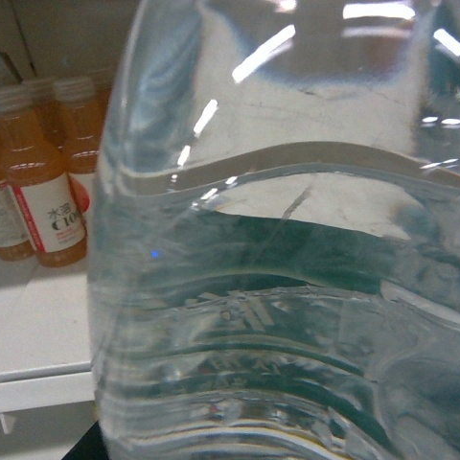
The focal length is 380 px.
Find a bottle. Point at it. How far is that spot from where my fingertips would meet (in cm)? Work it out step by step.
Where the fingertips would meet: at (261, 325), depth ≈ 10.1 cm
Bottle: at (33, 163), depth ≈ 39.1 cm
Forward = object depth - fingertip depth = 39.1 - 10.1 = 29.0 cm
Right of the fingertips ≈ -21.0 cm
Down from the fingertips ≈ -10.2 cm
Total distance = √(forward² + right² + down²) = √(29.0² + (-21.0)² + (-10.2)²) = 37.2 cm
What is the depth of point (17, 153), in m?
0.389
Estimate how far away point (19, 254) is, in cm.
47.6
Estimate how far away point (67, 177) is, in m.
0.417
